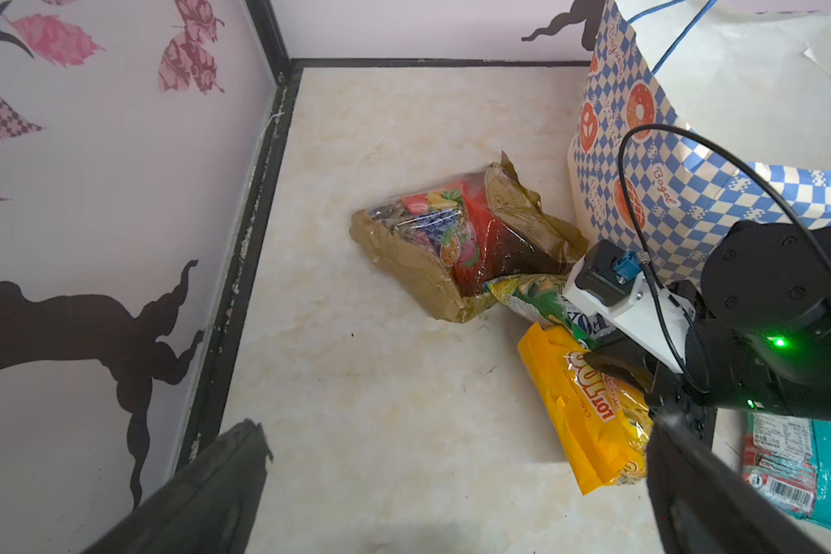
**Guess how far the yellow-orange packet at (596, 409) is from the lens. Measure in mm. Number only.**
339

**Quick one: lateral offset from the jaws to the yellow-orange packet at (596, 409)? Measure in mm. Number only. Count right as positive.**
126

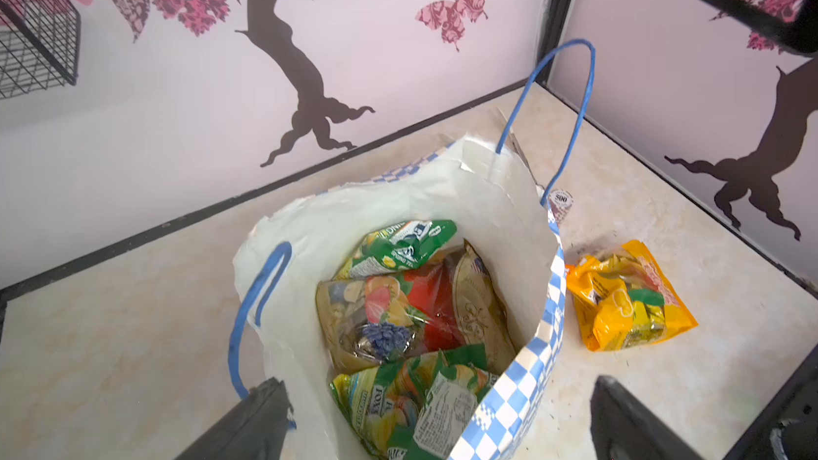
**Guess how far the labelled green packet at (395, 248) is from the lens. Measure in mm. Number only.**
400

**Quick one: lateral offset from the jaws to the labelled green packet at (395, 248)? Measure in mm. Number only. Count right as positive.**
-46

